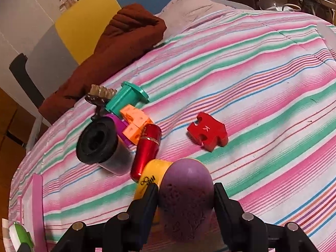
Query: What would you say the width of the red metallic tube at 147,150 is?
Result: 25 mm
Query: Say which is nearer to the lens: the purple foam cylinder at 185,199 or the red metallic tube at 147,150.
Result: the purple foam cylinder
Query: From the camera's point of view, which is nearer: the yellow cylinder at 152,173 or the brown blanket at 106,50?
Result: the yellow cylinder
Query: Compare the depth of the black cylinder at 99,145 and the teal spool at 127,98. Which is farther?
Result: the teal spool
